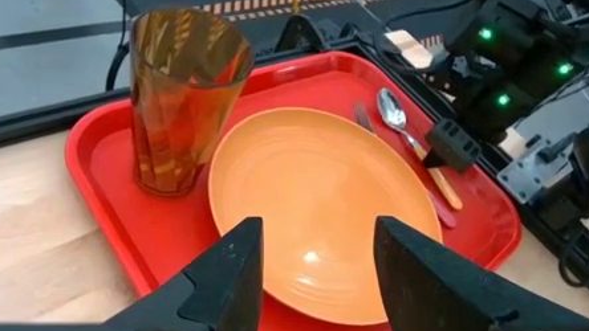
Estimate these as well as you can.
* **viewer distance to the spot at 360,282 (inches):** 16.1
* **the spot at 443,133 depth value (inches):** 17.4
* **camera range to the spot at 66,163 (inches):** 14.1
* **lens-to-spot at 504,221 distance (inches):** 21.1
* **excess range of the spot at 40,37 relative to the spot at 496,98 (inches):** 43.6
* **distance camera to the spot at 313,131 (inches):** 19.8
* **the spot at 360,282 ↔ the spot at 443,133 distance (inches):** 6.8
